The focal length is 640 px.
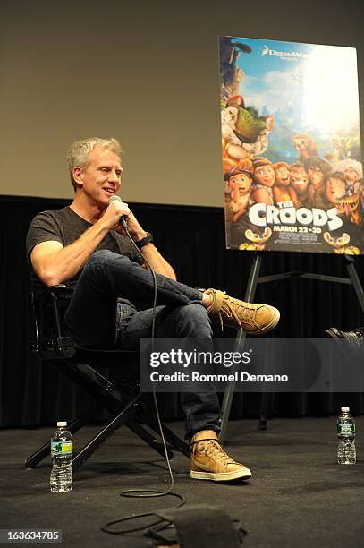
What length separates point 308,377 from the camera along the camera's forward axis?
4195mm

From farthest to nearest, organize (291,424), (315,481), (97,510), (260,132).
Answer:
(291,424), (260,132), (315,481), (97,510)

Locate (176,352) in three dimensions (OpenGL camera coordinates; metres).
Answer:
(-0.02, -0.25, -2.06)

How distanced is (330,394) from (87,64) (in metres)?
2.64

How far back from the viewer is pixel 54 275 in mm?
2111

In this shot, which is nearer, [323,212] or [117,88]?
[323,212]

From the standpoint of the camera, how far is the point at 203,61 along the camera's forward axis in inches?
164

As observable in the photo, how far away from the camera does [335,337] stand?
2.26 meters

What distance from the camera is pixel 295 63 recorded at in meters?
3.10

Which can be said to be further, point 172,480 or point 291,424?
point 291,424

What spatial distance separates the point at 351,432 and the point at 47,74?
277 centimetres

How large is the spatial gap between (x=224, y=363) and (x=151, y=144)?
57.6 inches

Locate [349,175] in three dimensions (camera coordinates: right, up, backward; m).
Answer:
(0.81, 0.47, -3.08)

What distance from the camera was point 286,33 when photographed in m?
4.29

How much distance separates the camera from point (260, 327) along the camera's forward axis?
211 cm

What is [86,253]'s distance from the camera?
2156 millimetres

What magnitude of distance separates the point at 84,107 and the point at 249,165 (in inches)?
56.9

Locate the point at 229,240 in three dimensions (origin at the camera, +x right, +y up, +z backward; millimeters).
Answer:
(216, 153, -2902)

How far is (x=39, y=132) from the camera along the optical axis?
388 cm

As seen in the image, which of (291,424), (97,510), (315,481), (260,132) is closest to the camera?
(97,510)

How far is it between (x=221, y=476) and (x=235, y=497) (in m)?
0.16

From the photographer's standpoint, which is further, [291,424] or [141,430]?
[291,424]

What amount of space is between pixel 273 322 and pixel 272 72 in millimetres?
1481
